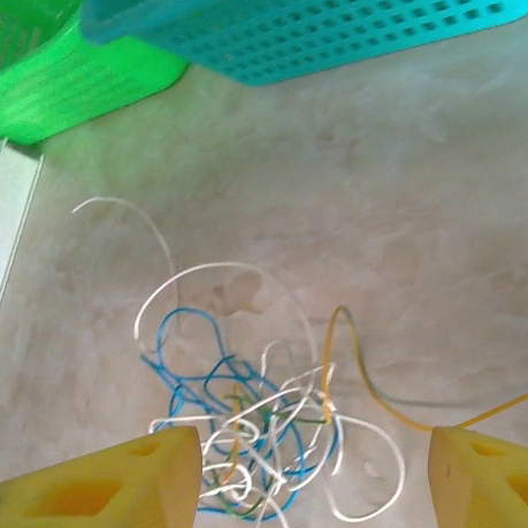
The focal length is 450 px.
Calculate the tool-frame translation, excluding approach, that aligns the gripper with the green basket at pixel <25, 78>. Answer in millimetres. left: 214 millimetres, up: 61 millimetres
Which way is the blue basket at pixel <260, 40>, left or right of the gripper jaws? left
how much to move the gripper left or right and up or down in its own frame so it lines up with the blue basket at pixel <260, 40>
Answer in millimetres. left: 29 millimetres, up: 83 millimetres
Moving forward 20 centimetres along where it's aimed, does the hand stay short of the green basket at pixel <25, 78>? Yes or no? yes
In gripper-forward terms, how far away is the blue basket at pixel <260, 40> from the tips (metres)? 0.211 metres
